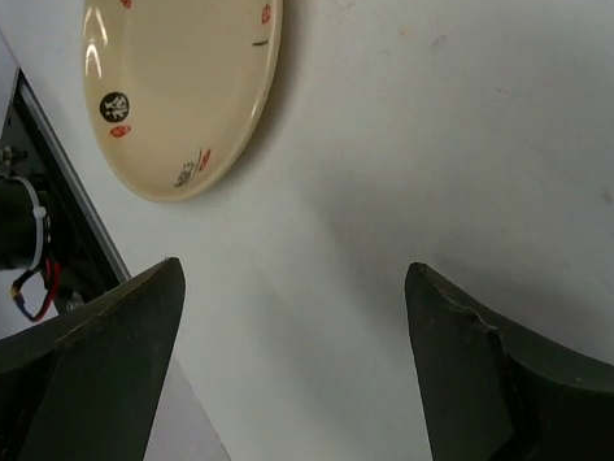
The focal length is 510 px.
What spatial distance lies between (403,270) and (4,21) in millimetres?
403

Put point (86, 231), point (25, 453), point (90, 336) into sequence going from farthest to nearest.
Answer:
point (86, 231)
point (90, 336)
point (25, 453)

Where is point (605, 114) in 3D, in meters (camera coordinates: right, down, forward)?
(0.076, -0.029, 0.126)

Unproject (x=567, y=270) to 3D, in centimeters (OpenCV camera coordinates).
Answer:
(7.0, 1.1, 13.6)

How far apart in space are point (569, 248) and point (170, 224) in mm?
191

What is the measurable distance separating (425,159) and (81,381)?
0.118 metres

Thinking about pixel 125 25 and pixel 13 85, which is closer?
pixel 125 25

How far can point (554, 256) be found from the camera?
5.41 inches

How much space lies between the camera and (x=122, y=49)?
0.890 feet

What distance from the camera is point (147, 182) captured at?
24.9 cm

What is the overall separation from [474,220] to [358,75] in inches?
2.56

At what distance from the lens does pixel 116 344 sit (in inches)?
3.96

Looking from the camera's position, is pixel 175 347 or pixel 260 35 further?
pixel 175 347

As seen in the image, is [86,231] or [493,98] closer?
[493,98]

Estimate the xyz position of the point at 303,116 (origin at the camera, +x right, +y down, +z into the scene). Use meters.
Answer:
(-0.001, -0.044, 0.196)

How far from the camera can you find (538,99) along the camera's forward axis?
0.450ft

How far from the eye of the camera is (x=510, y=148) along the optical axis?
143 mm

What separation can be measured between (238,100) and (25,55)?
0.260m

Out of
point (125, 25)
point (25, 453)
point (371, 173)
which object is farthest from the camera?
point (125, 25)

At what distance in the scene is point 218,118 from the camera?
0.224 meters

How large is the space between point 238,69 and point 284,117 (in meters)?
0.033

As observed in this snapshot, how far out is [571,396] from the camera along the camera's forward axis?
0.058 m

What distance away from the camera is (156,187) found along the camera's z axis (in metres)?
0.243
